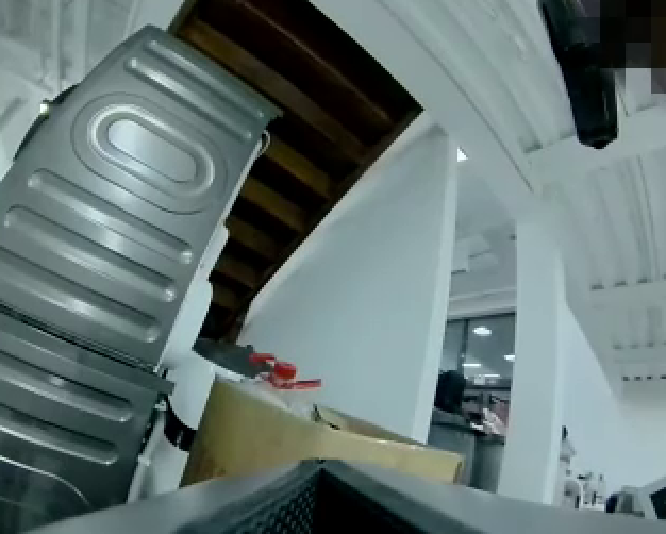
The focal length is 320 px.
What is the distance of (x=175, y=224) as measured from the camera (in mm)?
703

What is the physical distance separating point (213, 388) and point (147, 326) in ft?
1.22

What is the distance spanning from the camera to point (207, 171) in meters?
0.79

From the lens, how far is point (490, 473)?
1.43 metres

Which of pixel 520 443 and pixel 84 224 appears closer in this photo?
pixel 84 224

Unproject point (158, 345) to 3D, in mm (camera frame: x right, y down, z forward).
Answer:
(-375, 164, 618)

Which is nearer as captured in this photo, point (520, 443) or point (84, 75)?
point (520, 443)

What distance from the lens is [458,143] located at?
170.4 centimetres

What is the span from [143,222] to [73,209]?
6.07 inches

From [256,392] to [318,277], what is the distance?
1.31 meters

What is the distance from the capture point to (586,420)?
15.607 feet

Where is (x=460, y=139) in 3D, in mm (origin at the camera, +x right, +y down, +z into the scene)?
(698, -709, 1677)

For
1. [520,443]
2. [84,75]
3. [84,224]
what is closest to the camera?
[84,224]

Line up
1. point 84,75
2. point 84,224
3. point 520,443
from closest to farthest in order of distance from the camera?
1. point 84,224
2. point 520,443
3. point 84,75

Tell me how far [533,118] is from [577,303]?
213.7cm

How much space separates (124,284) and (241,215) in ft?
5.04

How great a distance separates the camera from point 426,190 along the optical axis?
62.92 inches

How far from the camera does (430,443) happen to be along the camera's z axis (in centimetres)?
118.9

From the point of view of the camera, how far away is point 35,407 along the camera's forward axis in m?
0.43

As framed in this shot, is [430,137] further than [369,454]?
Yes

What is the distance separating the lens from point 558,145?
68.10 inches

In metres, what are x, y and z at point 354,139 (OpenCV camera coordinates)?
(0.129, -0.761, 1.871)

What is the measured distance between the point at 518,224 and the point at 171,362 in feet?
7.43
